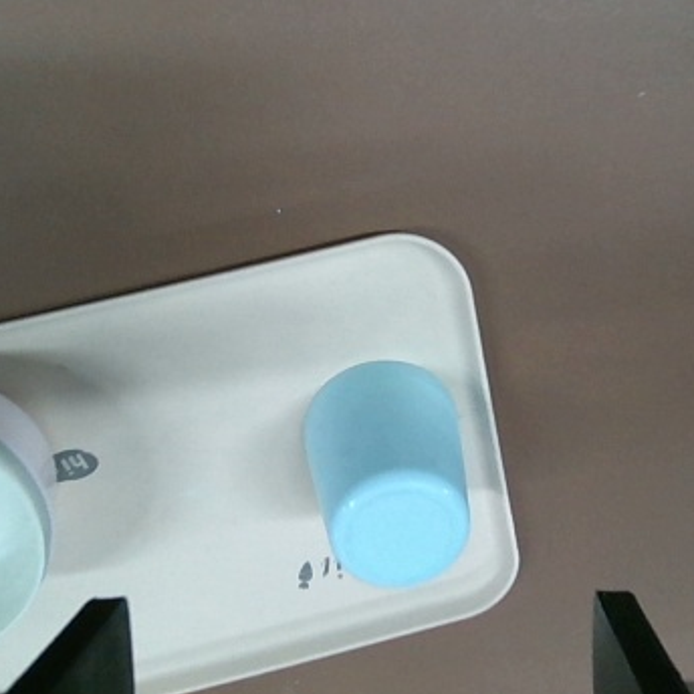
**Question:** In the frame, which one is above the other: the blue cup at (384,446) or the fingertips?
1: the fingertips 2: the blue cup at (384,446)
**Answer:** 2: the blue cup at (384,446)

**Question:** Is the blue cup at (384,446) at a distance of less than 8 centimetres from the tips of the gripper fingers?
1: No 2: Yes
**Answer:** 1: No

